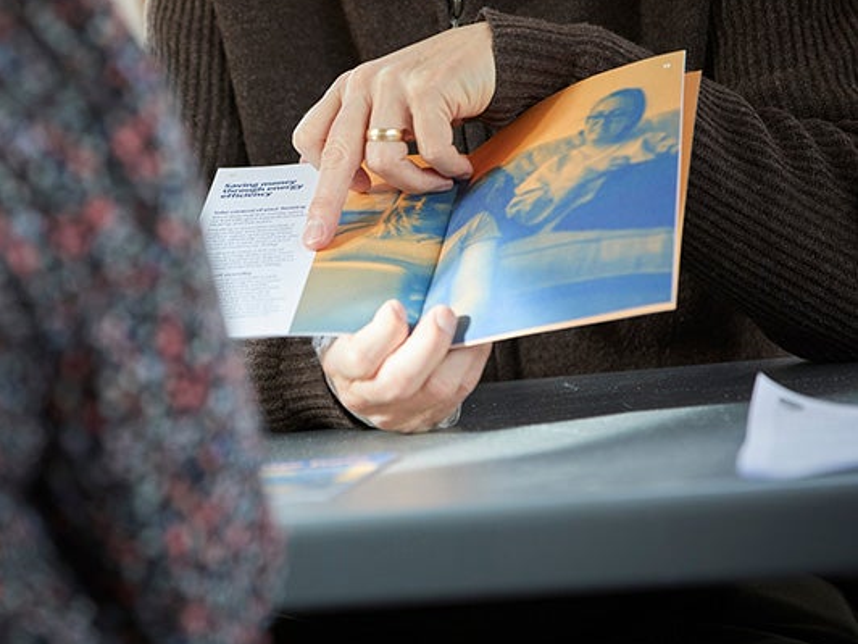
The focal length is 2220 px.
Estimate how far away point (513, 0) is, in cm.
166.1
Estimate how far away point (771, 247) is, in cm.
136.7
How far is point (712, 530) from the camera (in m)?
0.949
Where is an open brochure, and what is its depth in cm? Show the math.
Position in the image: (483, 231)
Edge pixels: (216, 284), (686, 178)
Size in pixels = √((686 − 216)² + (284 − 178)²) = 482 px
Actual size ≈ 27.0 cm
Distance from the camera = focal length × actual size ÷ size in pixels = 2220 × 27.0 ÷ 482 = 124.4 cm
